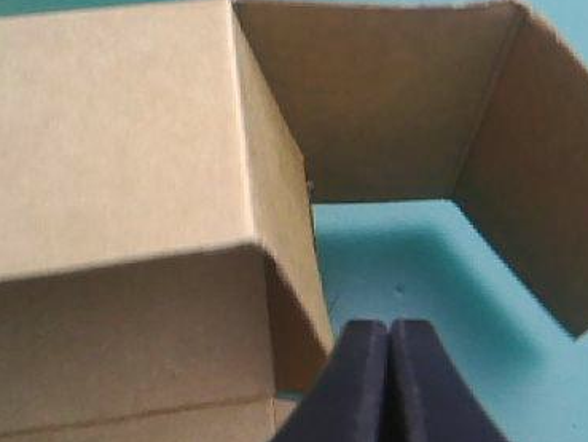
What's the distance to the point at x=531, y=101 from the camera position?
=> around 306 millimetres
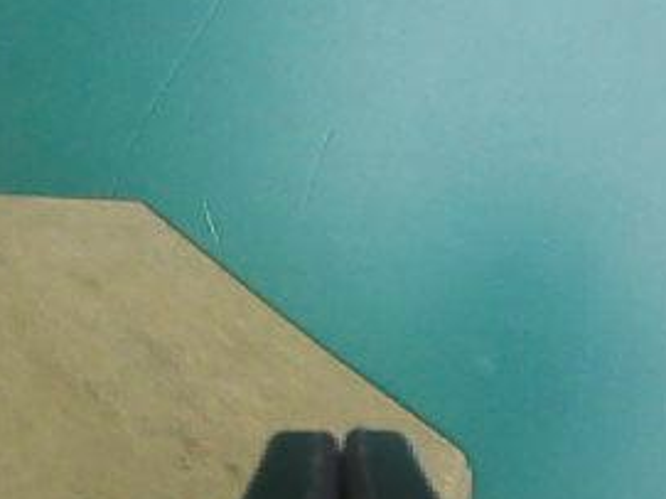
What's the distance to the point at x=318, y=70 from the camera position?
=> around 296 millimetres
